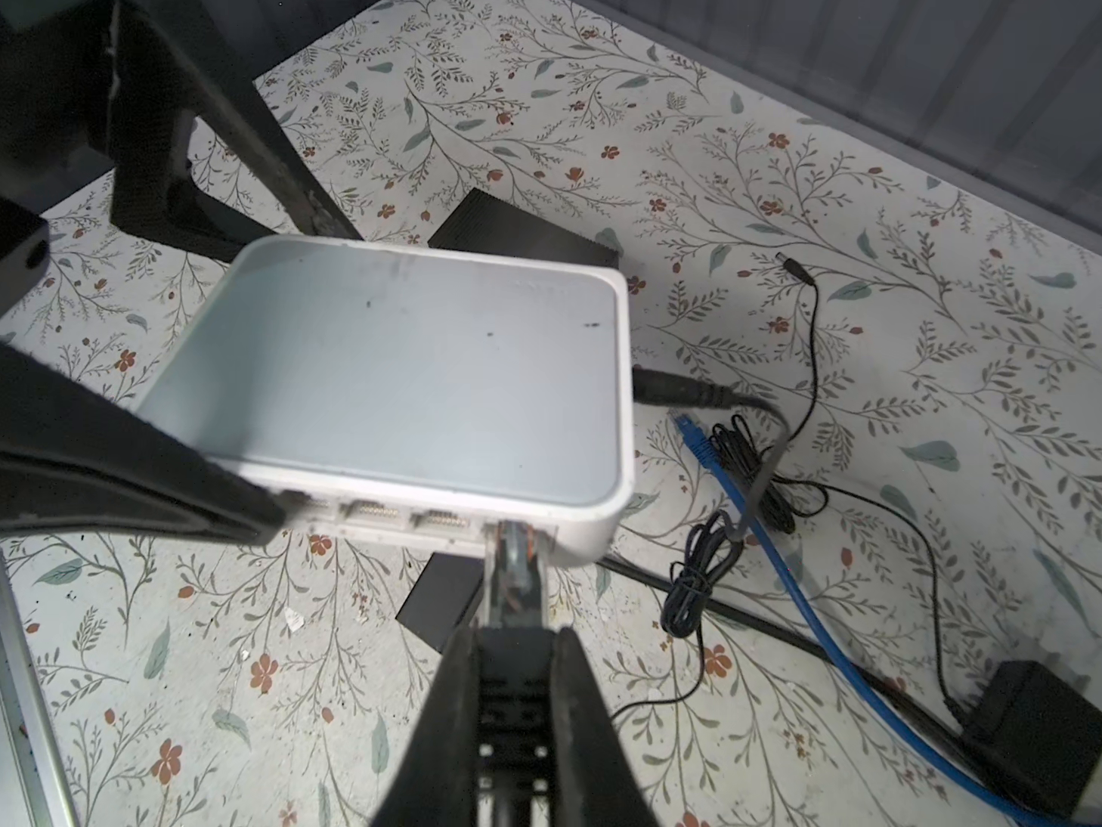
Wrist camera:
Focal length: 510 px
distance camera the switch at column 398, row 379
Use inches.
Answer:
~4.4 inches
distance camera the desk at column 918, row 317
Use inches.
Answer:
~14.1 inches
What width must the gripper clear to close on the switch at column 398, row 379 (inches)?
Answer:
~2.8 inches
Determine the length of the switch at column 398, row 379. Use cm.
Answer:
~10.1 centimetres
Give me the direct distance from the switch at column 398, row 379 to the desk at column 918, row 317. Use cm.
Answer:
~39.8 centimetres
